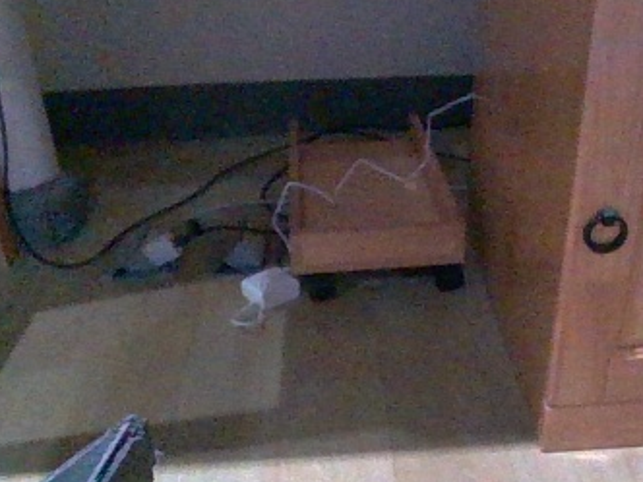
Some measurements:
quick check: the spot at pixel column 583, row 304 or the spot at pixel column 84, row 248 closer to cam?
the spot at pixel column 583, row 304
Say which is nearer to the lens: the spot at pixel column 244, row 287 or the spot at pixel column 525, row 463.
the spot at pixel column 525, row 463
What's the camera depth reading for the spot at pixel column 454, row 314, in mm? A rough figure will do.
1076 mm
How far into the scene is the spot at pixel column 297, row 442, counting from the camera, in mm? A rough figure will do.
882 mm
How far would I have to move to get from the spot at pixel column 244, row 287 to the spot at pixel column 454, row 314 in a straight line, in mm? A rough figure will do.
316 mm
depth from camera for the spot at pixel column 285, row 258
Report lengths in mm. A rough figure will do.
1266 mm
